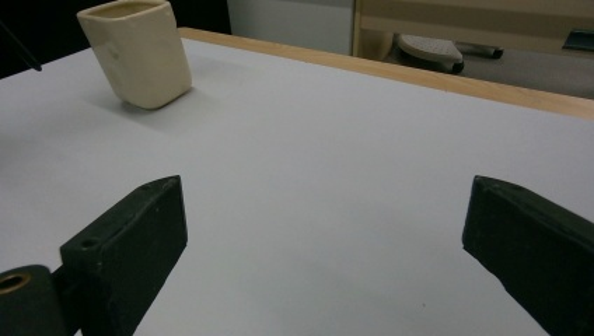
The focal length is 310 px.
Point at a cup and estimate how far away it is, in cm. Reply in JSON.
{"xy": [129, 27], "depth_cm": 30.7}
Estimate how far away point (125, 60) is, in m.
0.326
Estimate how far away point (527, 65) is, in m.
1.708
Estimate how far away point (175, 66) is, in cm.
36.7
